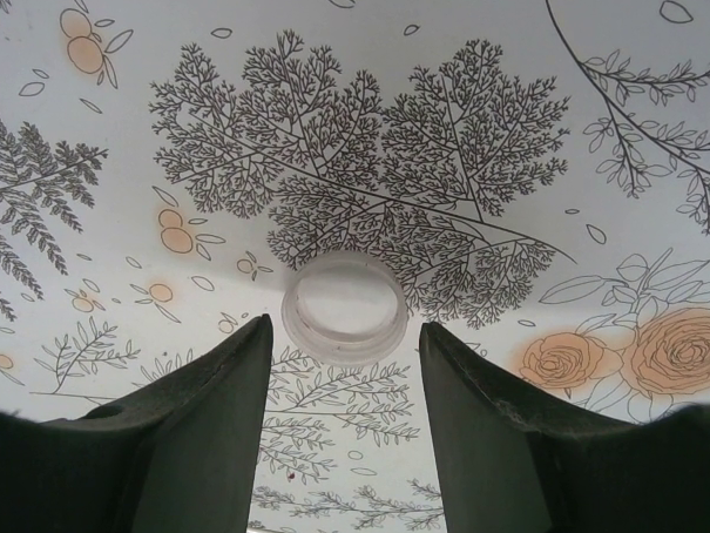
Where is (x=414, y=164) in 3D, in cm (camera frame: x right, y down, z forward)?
(1.8, -3.0, 13.6)

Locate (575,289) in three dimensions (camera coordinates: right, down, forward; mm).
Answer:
(72, 7, 151)

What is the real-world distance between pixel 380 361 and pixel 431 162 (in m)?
0.08

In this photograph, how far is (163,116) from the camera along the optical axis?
5.37 inches

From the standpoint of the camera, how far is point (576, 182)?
0.440ft

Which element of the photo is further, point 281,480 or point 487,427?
point 281,480

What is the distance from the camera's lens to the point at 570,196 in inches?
5.37

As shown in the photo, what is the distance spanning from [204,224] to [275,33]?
6.4cm

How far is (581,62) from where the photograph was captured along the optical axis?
0.12 m

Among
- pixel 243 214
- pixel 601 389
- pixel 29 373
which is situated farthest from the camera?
pixel 29 373

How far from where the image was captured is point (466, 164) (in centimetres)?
13.5

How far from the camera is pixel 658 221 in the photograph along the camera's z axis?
0.14 metres

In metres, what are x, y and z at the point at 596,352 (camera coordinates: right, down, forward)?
(0.085, 0.030, 0.162)

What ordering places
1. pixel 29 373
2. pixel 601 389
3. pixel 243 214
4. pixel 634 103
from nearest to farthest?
pixel 634 103 → pixel 243 214 → pixel 601 389 → pixel 29 373

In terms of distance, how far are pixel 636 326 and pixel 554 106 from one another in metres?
0.08

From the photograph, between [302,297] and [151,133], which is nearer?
[151,133]

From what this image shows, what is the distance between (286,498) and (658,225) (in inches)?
7.64

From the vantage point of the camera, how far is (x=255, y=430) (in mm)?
122

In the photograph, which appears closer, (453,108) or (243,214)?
(453,108)

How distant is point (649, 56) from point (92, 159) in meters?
0.16

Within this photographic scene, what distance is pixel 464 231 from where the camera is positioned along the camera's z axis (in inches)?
5.71

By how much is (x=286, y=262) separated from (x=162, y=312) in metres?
0.06

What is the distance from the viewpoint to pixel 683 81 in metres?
0.12
